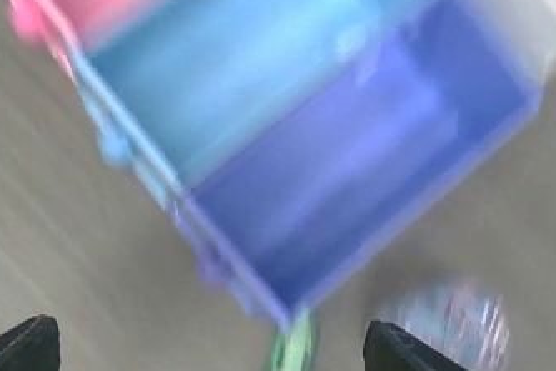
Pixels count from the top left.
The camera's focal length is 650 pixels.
### What's the depth to the blue bin at 227,54 in mm?
356 millimeters.

### What is the Euclidean distance between the blue bin at 227,54 and the purple bin at 330,183 in mm?
91 millimeters.

### From this vantage point, how far off is the purple bin at 330,183 in mm?
362 millimeters.

### how big is the purple bin at 330,183 lengthwise
In mm, please.
172 millimeters.

